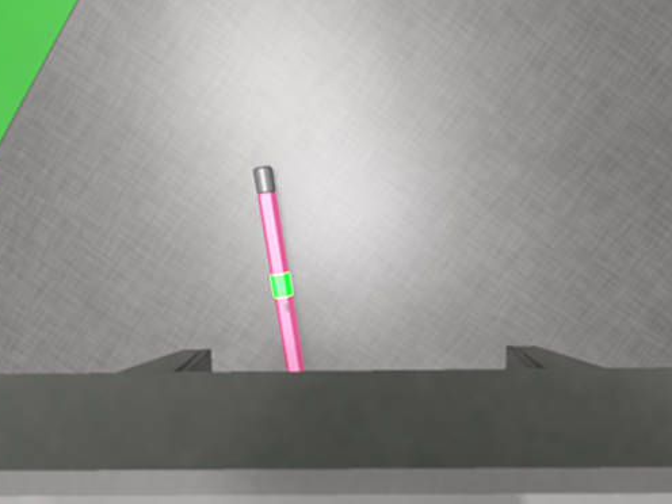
[request] Please report the distance between the lens and the pencil at (278, 267). Answer in centimeters.
[reply] 21.9 cm or so.
[request] What's the depth of the spot at (512, 11) in this frame, in centimeters?
[reply] It's about 20.8 cm away.
[request] Estimate how far from the lens the spot at (503, 35) is. Answer in centimeters.
[reply] 21.0 cm or so.
[request] Guess how far the spot at (623, 167) is from the lens. Answer in centimeters.
[reply] Somewhere near 21.5 cm.
[request] In the actual world, the pencil at (278, 267) is how far from the spot at (512, 11), in centimeters?
[reply] About 16.5 cm, straight-line.
[request] How much distance separates the camera from the spot at (487, 100), in centimeters?
[reply] Its depth is about 21.4 cm.
